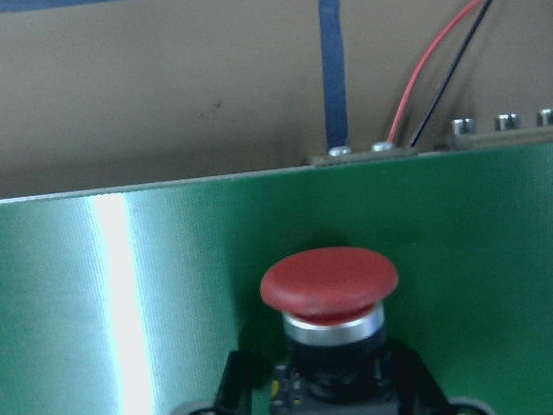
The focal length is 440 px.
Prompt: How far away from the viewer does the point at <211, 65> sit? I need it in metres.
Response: 0.211 metres

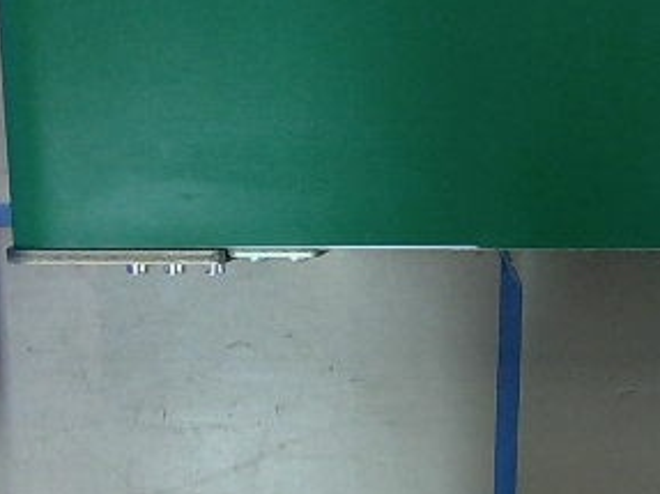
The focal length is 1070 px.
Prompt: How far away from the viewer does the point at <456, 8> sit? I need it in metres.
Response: 0.383 metres

